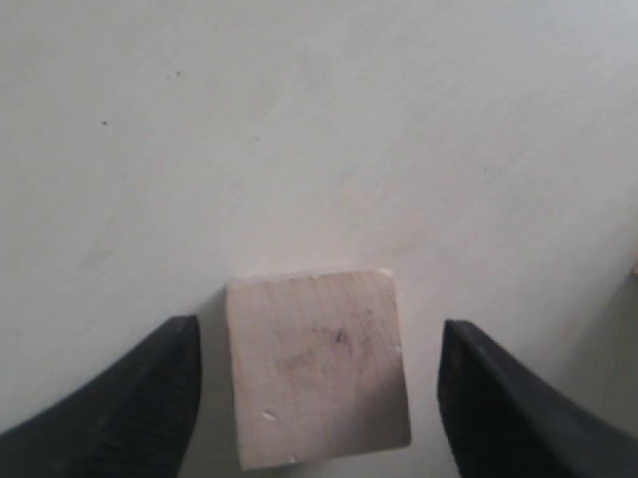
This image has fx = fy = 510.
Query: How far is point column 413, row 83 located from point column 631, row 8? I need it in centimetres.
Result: roughly 8.0 cm
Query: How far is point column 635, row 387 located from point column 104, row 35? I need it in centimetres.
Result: roughly 19.5 cm
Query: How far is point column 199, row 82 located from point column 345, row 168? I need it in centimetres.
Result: roughly 5.1 cm
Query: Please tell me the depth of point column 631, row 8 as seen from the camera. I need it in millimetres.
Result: roughly 172 mm
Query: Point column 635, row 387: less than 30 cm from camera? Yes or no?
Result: yes
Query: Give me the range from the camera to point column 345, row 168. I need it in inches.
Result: roughly 6.2 in
